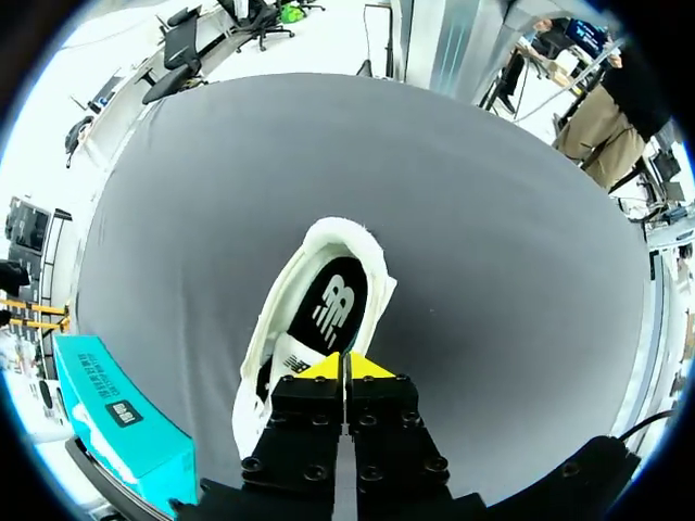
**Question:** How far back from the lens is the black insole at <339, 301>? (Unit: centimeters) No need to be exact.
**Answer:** 19cm

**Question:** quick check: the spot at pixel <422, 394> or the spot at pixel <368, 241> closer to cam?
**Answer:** The spot at pixel <368, 241>

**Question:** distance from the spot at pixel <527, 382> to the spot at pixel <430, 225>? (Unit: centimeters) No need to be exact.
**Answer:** 24cm

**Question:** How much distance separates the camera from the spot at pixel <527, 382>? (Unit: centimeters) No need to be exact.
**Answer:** 20cm

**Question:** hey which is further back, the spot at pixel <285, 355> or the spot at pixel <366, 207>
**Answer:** The spot at pixel <366, 207>

